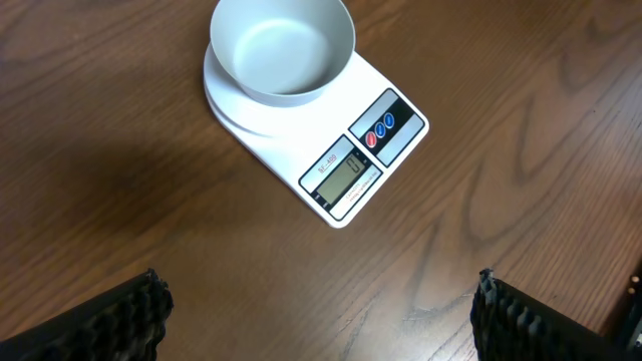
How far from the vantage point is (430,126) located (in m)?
0.36

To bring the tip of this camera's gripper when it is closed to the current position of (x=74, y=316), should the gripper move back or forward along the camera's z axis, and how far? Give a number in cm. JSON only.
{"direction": "back", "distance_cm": 2.9}

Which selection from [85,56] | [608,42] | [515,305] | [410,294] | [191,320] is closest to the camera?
[515,305]

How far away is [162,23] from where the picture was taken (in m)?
0.35

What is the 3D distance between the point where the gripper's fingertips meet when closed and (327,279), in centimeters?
22.1

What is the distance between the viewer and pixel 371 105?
0.33 meters

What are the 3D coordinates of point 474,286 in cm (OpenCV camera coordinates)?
(15.0, 10.5, 32.2)

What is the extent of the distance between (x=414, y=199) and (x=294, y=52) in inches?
7.49

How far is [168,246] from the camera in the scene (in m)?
0.30

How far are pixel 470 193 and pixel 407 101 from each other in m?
0.12

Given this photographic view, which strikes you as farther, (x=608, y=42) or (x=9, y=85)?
(x=608, y=42)

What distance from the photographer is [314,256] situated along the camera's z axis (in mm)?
312

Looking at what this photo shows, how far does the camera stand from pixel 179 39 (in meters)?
0.35

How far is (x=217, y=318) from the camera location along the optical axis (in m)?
0.29

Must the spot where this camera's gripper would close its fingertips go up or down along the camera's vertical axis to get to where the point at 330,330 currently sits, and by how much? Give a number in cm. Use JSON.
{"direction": "down", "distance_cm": 10.3}

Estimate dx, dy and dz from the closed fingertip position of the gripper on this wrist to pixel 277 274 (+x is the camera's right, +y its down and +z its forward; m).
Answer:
(-0.042, 0.054, 0.209)

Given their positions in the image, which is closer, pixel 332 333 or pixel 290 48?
pixel 332 333

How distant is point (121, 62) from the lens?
0.34 m

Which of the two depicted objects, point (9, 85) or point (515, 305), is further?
point (9, 85)

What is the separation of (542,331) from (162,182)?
318 mm

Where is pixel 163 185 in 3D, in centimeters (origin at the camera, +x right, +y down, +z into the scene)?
(-15.4, 0.4, 31.2)

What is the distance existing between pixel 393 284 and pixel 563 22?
406mm

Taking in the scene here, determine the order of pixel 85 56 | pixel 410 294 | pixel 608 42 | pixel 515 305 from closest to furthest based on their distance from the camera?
1. pixel 515 305
2. pixel 410 294
3. pixel 85 56
4. pixel 608 42

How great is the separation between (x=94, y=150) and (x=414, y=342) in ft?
1.17

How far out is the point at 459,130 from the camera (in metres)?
0.36

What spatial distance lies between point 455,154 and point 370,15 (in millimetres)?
194

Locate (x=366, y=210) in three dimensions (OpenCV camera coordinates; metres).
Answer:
(0.043, 0.030, 0.328)
